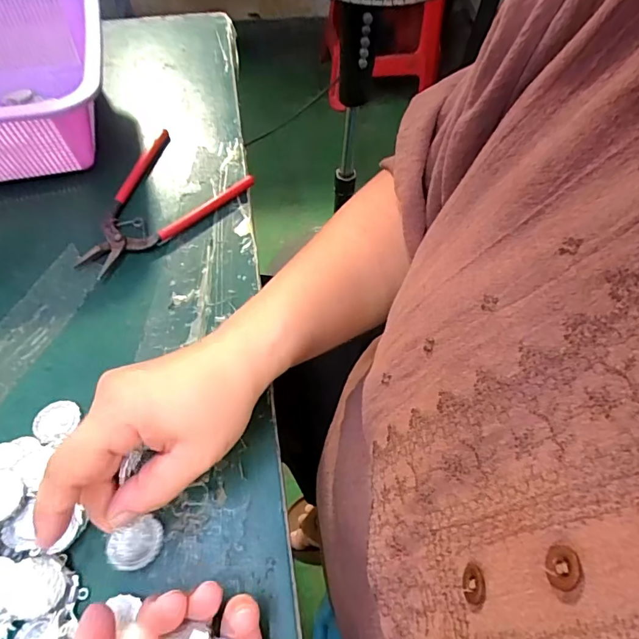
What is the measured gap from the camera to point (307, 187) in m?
1.413

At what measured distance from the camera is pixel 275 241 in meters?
1.272

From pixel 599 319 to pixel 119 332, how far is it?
286mm

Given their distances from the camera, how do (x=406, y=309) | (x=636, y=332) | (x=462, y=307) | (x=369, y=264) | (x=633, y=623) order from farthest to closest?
1. (x=369, y=264)
2. (x=406, y=309)
3. (x=462, y=307)
4. (x=636, y=332)
5. (x=633, y=623)

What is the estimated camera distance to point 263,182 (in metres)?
1.332

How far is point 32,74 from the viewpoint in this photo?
46.4 centimetres

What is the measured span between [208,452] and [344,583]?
6.05 inches

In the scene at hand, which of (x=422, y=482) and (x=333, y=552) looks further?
(x=333, y=552)

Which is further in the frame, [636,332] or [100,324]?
[100,324]

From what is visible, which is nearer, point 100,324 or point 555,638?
point 555,638

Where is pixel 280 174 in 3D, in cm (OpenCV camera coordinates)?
(-11.6, -43.1, 134.1)

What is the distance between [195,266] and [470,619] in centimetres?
28.1

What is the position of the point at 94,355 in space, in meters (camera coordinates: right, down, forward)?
(-0.152, 0.024, 0.306)

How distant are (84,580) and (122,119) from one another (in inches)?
15.36

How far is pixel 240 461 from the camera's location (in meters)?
0.275

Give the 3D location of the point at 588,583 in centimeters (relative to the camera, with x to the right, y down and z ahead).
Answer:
(7.9, 7.7, 13.2)

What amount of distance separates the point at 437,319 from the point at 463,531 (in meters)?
0.085

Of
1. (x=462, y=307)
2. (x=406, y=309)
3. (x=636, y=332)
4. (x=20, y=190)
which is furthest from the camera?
(x=20, y=190)

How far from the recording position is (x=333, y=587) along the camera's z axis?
0.329m

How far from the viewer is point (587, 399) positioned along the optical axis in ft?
0.499

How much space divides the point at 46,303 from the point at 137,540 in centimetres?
18.9

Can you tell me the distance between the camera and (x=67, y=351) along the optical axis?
310 millimetres

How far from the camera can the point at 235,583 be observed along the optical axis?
0.243 meters
